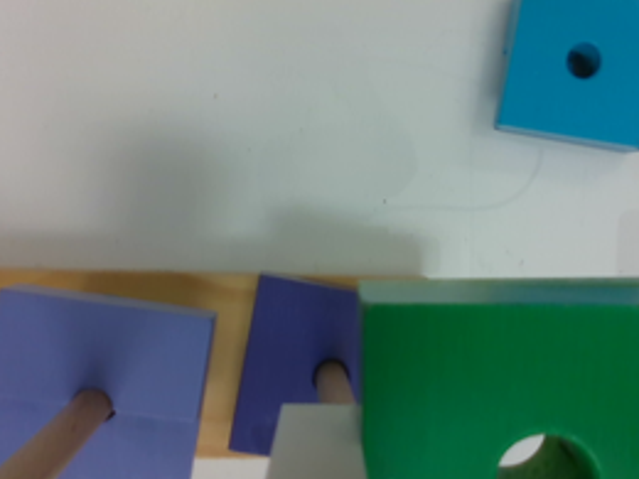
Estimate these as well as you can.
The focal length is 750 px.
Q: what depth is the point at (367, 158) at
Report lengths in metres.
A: 0.369
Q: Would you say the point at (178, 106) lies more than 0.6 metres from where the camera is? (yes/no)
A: No
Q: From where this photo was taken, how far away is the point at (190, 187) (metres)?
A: 0.367
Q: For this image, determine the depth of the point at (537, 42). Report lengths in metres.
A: 0.346
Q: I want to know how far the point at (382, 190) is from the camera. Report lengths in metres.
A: 0.370
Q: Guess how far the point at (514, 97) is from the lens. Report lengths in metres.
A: 0.347
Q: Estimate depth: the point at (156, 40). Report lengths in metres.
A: 0.364
